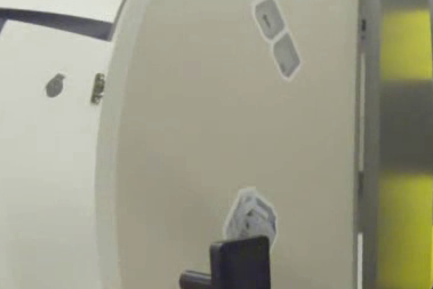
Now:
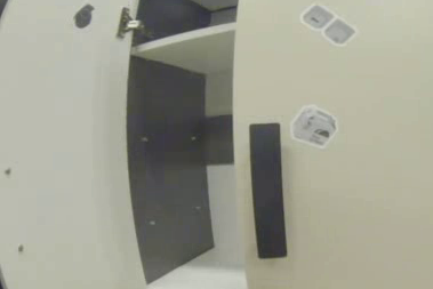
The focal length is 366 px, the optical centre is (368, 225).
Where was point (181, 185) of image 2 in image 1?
hidden
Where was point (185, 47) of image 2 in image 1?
hidden
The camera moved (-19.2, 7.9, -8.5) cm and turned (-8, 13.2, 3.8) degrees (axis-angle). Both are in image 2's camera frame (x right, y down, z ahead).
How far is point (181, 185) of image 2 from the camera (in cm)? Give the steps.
Same point in image 1: hidden, so can't triangulate
Estimated depth ≈ 62.9 cm
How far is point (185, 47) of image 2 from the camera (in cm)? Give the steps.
Same point in image 1: hidden, so can't triangulate
Estimated depth ≈ 47.6 cm
